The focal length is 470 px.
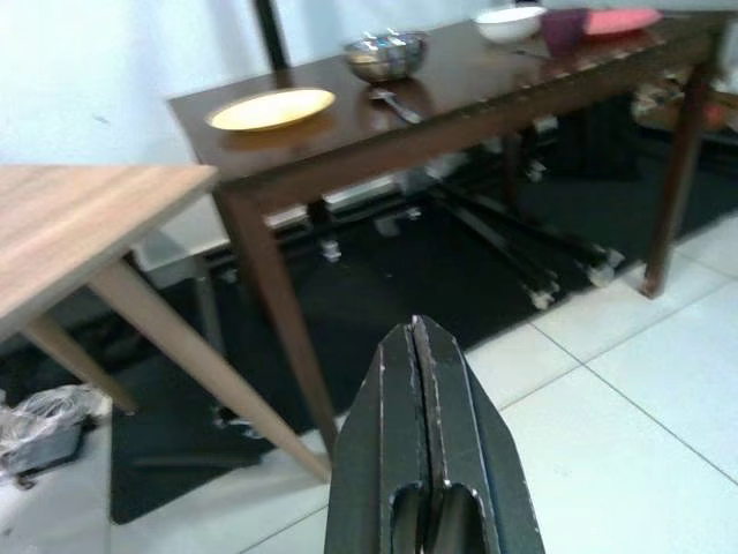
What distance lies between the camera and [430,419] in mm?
77

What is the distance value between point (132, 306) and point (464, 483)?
578mm

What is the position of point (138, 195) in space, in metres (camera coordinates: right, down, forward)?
(-0.278, -0.094, 0.550)

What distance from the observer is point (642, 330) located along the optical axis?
1.103 metres

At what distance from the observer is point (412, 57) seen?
2.643 ft

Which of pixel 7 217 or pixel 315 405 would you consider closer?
pixel 7 217

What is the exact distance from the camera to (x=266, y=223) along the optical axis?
63.3 centimetres

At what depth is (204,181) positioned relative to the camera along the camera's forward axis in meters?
0.555

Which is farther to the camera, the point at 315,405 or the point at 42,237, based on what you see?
the point at 315,405

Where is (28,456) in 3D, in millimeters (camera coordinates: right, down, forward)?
(-847, 447, 1130)

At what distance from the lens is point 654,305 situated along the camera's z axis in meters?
1.168

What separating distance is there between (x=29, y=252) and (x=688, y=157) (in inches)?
45.38

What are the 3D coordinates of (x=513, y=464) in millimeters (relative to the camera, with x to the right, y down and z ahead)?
(22, 30, 72)

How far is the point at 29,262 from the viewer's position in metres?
0.452

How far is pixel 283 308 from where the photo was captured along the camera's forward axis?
28.14 inches

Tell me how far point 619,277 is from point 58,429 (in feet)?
5.095

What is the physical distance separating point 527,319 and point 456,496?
3.930ft

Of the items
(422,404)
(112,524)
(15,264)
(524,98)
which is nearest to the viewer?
(422,404)

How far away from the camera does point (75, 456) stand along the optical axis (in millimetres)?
1127

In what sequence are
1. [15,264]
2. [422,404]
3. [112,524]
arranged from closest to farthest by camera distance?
[422,404], [15,264], [112,524]

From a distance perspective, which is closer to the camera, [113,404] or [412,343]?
[412,343]

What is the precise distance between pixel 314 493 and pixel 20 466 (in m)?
0.758

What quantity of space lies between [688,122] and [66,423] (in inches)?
63.98
